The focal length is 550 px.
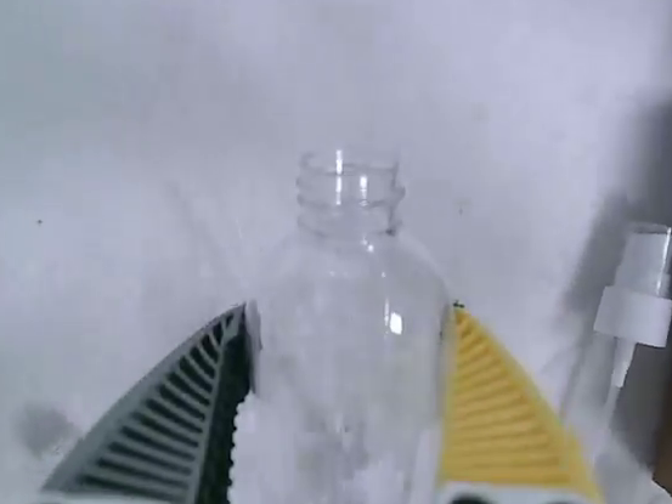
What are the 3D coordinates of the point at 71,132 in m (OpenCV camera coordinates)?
(-0.085, -0.038, 0.172)

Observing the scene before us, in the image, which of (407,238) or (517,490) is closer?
(517,490)

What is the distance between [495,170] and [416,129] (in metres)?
0.03

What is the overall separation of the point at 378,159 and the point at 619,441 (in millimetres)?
140

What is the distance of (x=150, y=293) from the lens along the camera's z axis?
0.586 ft

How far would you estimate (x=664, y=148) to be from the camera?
21.2 cm

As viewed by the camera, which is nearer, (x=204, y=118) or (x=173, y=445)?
(x=173, y=445)

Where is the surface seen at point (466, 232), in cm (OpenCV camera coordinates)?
(4.5, -0.7, 19.6)

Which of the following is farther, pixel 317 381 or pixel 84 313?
pixel 84 313

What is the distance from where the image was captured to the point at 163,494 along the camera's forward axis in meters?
0.08

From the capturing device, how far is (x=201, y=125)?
179 mm

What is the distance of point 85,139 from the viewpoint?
0.17 metres

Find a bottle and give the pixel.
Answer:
(346,311)

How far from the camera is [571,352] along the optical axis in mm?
209

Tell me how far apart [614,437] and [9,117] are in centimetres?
24.1

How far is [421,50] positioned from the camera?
0.19 metres

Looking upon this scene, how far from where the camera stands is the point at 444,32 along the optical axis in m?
0.20

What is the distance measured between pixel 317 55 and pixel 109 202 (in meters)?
0.09
